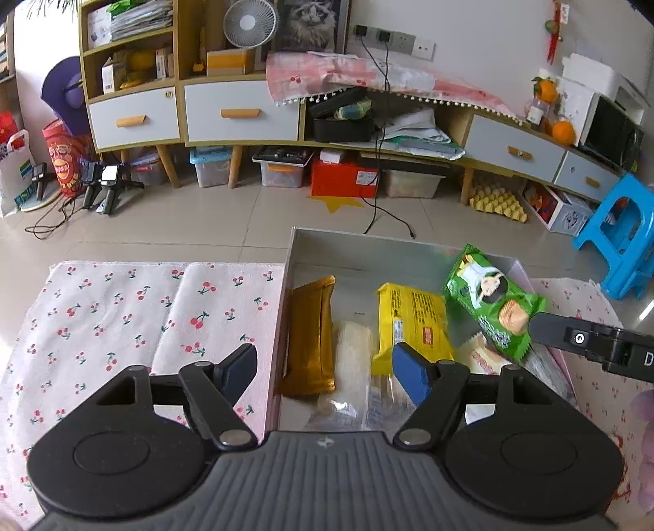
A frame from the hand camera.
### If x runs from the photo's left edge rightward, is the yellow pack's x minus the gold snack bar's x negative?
No.

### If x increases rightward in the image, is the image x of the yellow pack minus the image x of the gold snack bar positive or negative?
Positive.

